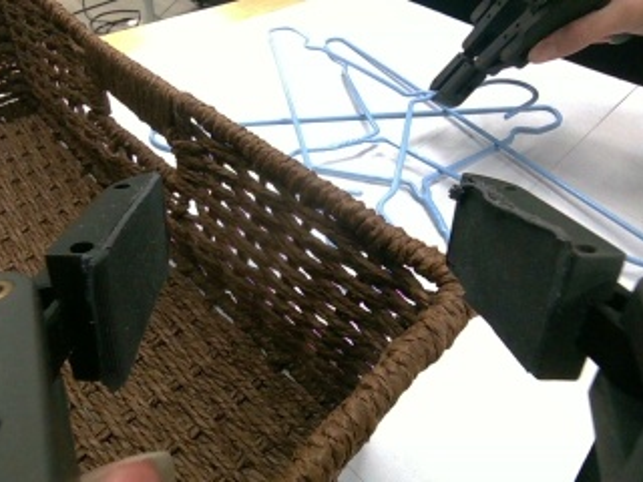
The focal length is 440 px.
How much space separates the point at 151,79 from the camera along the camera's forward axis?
200mm

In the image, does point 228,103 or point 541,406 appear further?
point 228,103

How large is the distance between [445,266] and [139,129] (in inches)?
12.14

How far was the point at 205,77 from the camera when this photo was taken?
0.425 metres

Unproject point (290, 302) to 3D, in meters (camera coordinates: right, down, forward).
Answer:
(-0.014, 0.027, 0.192)

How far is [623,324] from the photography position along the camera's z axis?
7.4 centimetres

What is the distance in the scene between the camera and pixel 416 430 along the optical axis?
21.8cm

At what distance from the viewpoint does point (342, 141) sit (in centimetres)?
38.2

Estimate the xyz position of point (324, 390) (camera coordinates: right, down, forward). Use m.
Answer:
(0.001, 0.072, 0.211)

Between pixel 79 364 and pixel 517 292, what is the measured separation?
0.085 meters

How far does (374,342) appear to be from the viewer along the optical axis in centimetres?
16.4

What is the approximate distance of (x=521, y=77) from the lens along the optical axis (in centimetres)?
51.2

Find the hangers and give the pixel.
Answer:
(418, 151)

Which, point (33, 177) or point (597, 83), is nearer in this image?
point (33, 177)

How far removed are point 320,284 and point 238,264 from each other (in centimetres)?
5.2

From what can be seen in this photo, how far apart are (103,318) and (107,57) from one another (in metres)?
0.192

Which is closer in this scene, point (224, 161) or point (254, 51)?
point (224, 161)

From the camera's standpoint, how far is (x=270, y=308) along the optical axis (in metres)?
0.206
